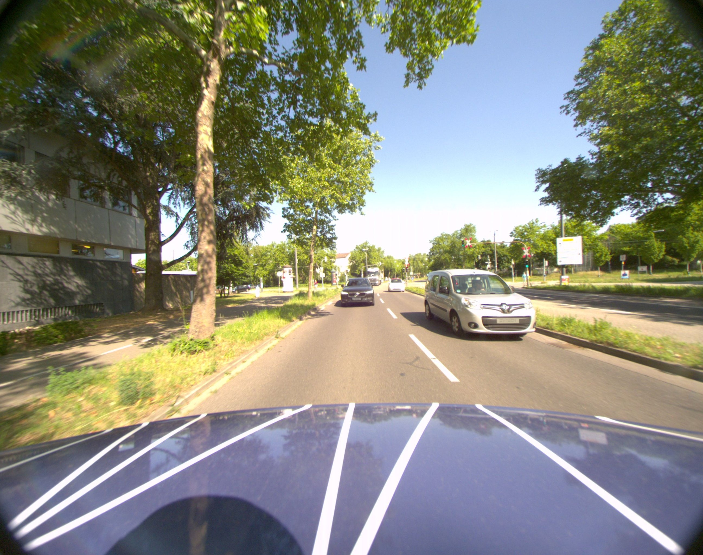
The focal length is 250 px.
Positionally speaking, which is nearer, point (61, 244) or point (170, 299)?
point (61, 244)

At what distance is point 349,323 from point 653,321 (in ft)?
34.5

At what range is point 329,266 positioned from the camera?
2986 inches

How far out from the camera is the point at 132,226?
14.2 metres

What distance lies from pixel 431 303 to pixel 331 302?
34.8 ft

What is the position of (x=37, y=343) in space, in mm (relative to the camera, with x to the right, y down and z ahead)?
(-8121, 1633, 6360)

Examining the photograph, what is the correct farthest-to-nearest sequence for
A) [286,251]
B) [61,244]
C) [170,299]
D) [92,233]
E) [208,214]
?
[286,251], [170,299], [92,233], [61,244], [208,214]

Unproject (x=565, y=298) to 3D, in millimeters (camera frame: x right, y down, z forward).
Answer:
(14310, 1234, 16629)

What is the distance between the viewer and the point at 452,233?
219 feet

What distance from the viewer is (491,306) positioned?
677 cm

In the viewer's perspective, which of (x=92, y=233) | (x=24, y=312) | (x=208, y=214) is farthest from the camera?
(x=92, y=233)

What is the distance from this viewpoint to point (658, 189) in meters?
16.3

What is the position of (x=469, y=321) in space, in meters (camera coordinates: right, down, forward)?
(3.12, 1.10, 6.57)

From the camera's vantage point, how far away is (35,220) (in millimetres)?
9958

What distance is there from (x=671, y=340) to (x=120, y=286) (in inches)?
881

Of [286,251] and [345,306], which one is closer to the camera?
[345,306]

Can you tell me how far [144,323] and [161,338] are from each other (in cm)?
383

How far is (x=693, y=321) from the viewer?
27.3 feet

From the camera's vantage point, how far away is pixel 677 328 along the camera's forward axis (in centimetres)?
742

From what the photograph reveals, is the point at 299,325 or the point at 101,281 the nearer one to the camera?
the point at 299,325

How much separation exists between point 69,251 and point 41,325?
3.47 metres

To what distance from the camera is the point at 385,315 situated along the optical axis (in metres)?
11.2

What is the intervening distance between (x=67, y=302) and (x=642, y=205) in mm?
35510
